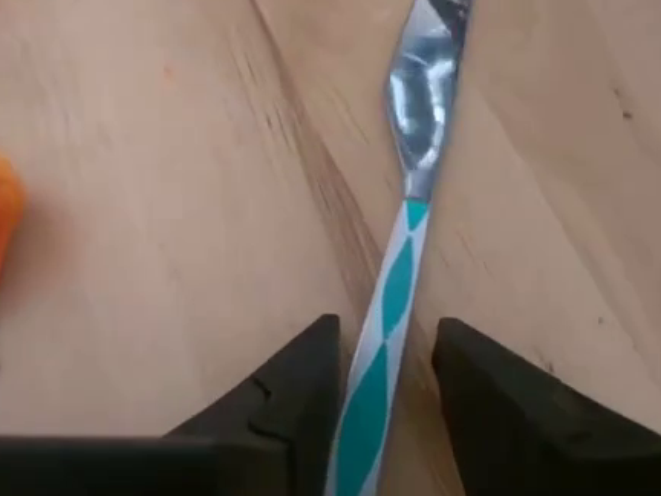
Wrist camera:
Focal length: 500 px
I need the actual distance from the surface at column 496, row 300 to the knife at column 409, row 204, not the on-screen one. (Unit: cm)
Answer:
2.7
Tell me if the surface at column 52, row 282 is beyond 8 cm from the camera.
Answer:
Yes
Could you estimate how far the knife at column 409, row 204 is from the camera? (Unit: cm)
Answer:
10.6
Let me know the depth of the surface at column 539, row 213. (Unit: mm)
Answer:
108
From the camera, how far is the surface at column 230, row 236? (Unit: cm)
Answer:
10.5
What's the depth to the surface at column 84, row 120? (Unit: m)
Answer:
0.112
